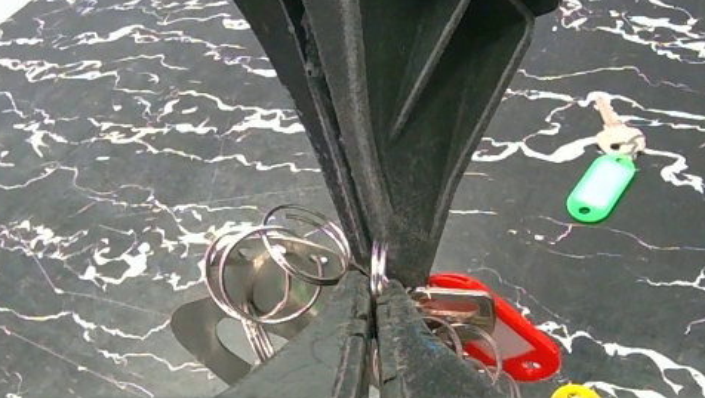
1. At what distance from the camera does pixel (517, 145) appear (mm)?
366 mm
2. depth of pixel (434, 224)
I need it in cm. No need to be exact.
16 cm
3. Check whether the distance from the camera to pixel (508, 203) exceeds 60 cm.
no
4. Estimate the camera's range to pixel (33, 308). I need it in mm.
371 mm
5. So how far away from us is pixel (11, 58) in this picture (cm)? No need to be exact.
61 cm
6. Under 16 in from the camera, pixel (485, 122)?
yes
